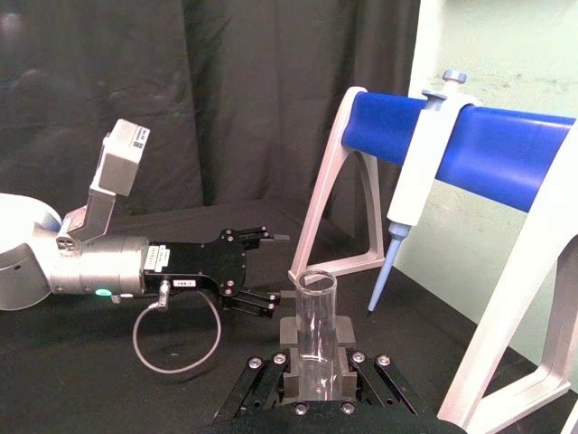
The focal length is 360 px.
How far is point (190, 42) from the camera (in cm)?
65.4
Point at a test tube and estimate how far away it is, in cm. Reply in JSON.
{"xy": [316, 285], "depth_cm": 14.8}
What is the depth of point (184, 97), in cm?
67.8
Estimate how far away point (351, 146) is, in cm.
44.8
